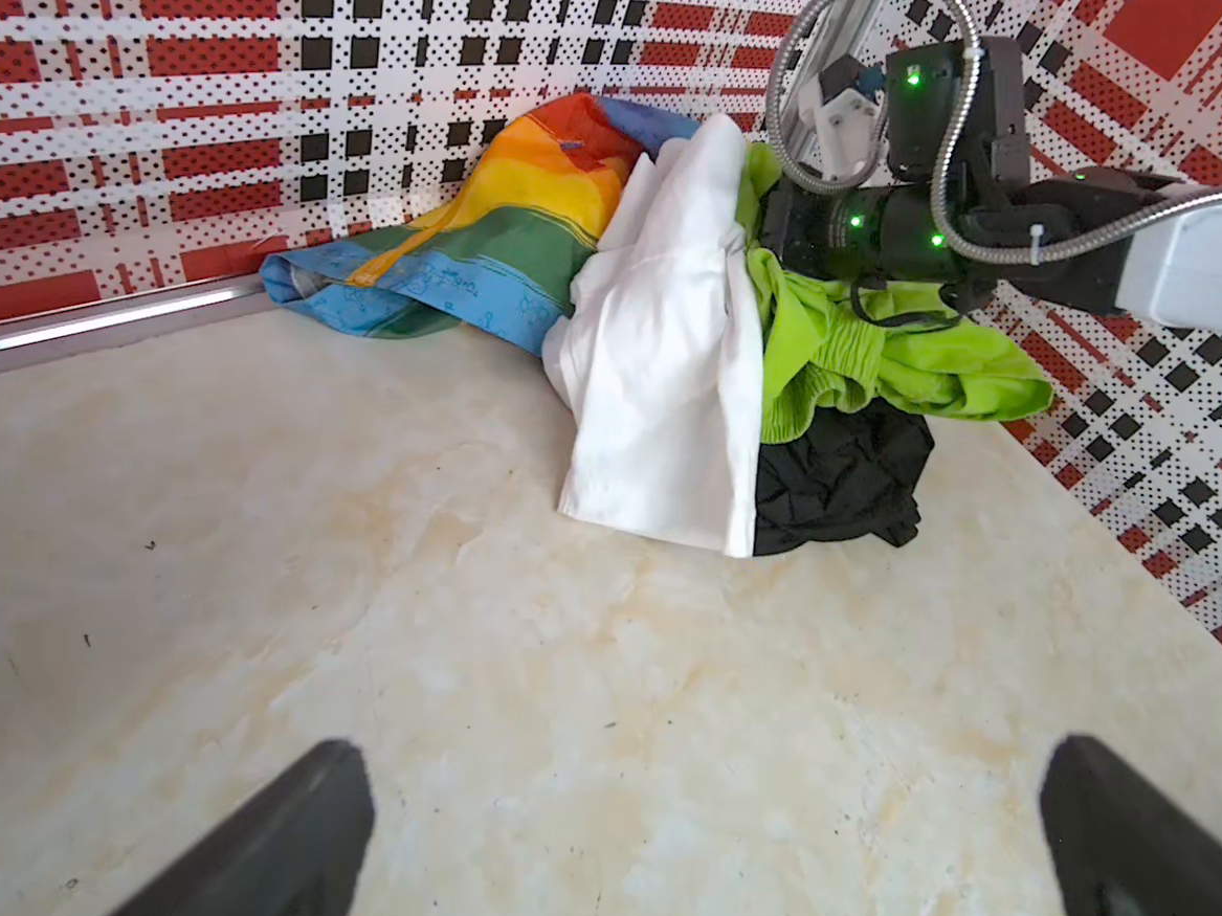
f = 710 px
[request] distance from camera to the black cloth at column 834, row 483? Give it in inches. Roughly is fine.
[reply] around 20 inches
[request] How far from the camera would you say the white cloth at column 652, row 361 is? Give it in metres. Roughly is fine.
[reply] around 0.43 metres
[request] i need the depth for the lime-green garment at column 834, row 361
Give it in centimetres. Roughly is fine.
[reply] around 46 centimetres
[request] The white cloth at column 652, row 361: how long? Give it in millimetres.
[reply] around 256 millimetres
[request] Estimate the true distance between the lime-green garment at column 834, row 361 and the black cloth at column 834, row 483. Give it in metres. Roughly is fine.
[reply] around 0.10 metres
